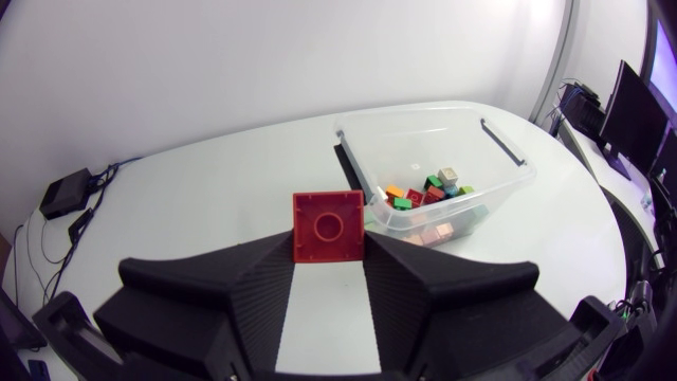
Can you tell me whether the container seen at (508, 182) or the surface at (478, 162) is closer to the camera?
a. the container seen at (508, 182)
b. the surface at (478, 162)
a. the container seen at (508, 182)
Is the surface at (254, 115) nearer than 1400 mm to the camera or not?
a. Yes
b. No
a. Yes
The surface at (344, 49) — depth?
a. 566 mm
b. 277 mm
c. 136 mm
a. 566 mm
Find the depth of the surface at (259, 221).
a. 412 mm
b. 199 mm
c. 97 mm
a. 412 mm
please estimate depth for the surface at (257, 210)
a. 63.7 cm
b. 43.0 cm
b. 43.0 cm
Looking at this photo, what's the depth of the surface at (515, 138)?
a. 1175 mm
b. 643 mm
b. 643 mm
